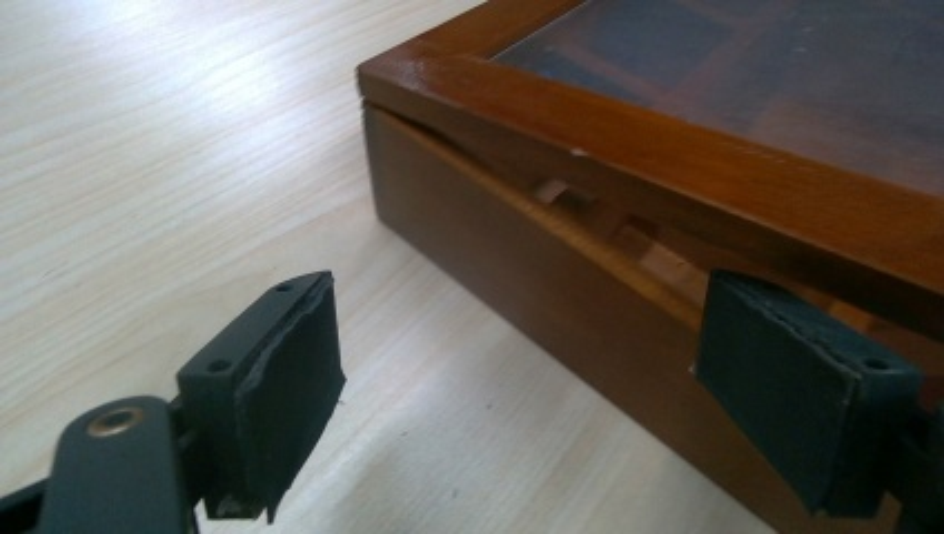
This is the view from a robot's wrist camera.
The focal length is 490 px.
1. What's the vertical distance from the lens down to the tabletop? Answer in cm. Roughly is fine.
14 cm
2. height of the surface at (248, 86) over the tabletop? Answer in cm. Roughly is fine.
0 cm
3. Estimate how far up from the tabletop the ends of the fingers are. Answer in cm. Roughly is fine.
4 cm
